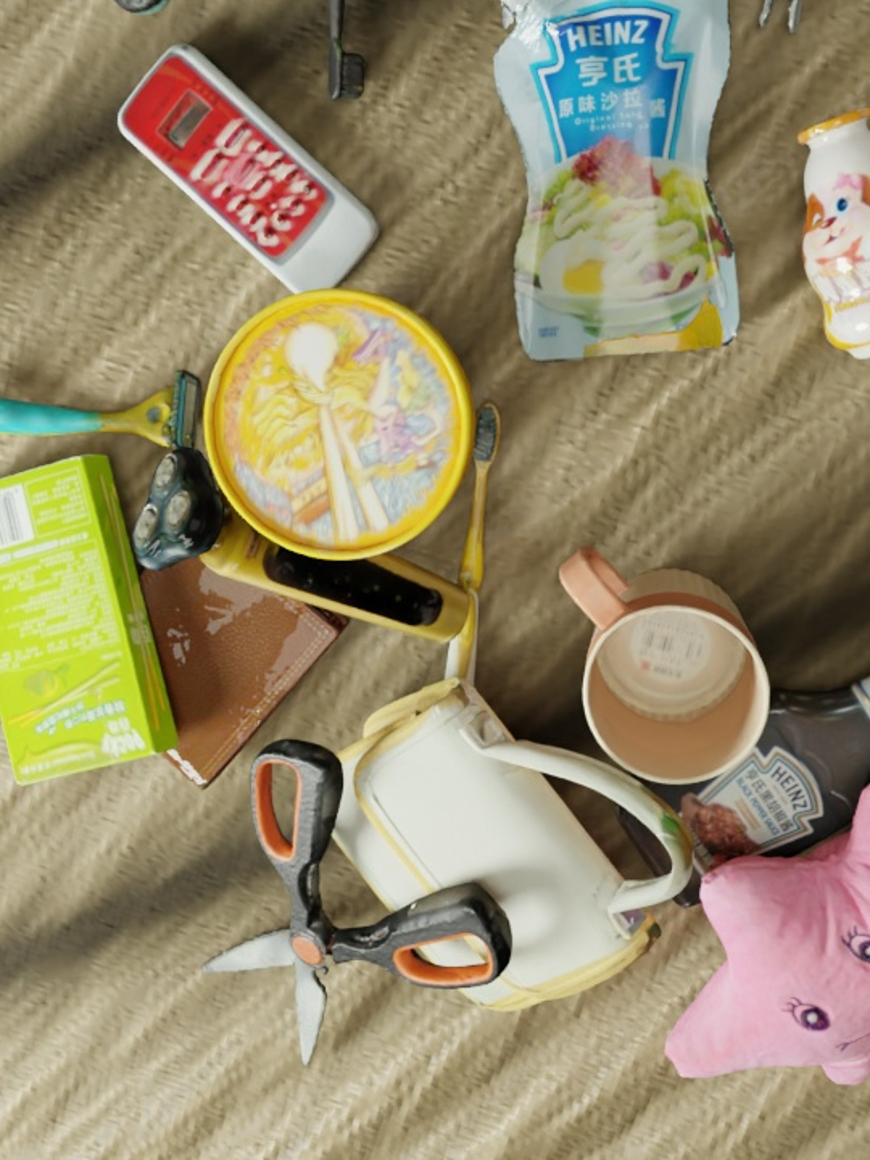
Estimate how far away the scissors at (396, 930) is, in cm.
74.6
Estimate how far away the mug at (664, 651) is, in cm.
70.8
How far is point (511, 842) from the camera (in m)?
0.68
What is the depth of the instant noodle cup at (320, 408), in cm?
69.6
